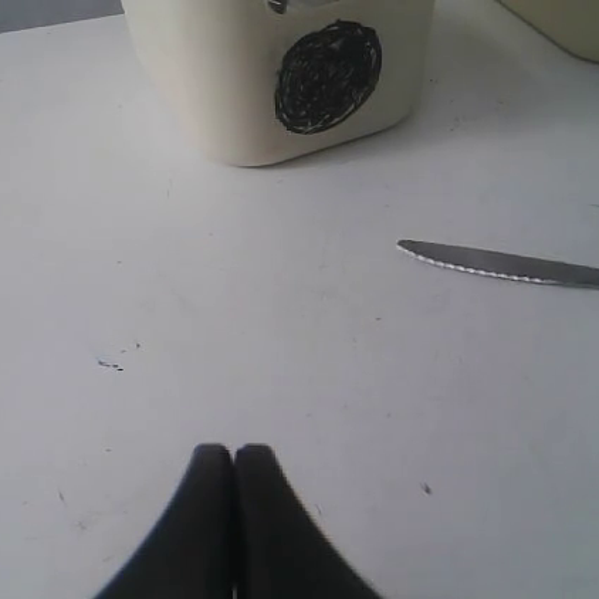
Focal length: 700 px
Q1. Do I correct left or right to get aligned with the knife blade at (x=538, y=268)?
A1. right

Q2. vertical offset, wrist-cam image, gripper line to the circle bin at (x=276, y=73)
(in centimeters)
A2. up: 5.9 centimeters

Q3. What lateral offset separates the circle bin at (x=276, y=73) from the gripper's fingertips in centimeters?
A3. right: 2.6 centimeters

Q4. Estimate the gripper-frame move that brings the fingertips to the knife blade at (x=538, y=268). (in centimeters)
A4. right: 14.6 centimeters, down: 2.6 centimeters, forward: 21.5 centimeters

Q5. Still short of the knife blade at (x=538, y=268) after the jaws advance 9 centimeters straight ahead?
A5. yep

